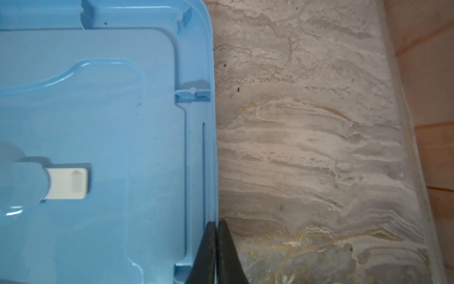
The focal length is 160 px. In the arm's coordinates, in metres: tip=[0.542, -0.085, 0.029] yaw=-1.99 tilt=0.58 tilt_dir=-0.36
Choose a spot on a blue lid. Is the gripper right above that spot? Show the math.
Blue lid: pixel (98, 123)
Going straight down, the gripper lands at: (214, 224)
Gap right in the image: about -0.075 m
Gap up in the image: about 0.061 m
Image right, in the arm's axes = (cos(yaw), sin(yaw)) = (cos(-1.99), sin(-1.99)) = (-0.407, -0.913)
Image up, in the arm's axes = (-sin(yaw), cos(yaw)) = (0.913, -0.407)
Move = gap right * image right + gap up * image up = -0.075 * (-0.407, -0.913) + 0.061 * (0.913, -0.407) = (0.086, 0.044) m
Goal = tip + move = (0.542, -0.085) + (0.086, 0.044) = (0.628, -0.041) m
Length of the move = sqrt(0.086^2 + 0.044^2) = 0.097 m
Lined up (within 0.02 m)? 0.097 >= 0.02, so no
